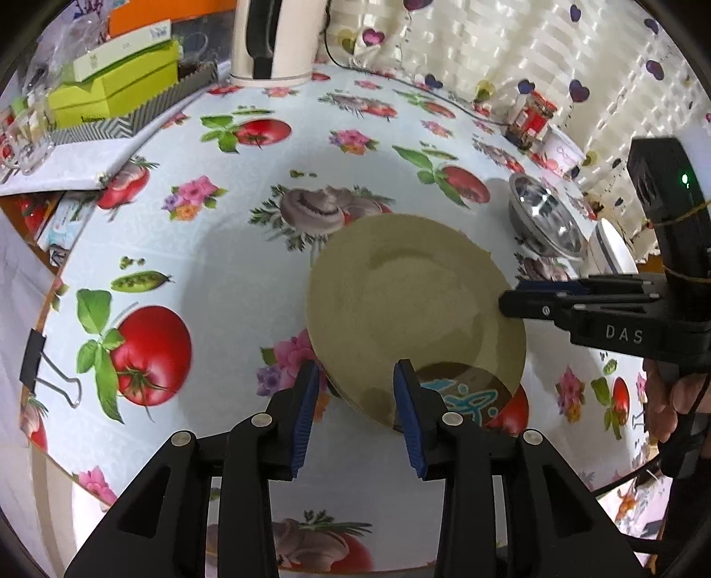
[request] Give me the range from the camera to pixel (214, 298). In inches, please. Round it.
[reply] 6 in or so.
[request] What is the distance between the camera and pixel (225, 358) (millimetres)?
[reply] It's roughly 147 mm from the lens.
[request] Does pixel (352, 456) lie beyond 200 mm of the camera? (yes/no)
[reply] no
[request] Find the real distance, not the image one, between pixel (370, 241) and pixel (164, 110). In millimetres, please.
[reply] It's about 374 mm.
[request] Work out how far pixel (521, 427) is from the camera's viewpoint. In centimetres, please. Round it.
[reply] Its depth is about 16 cm.
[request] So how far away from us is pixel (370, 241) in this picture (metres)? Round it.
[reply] About 0.16 m from the camera.
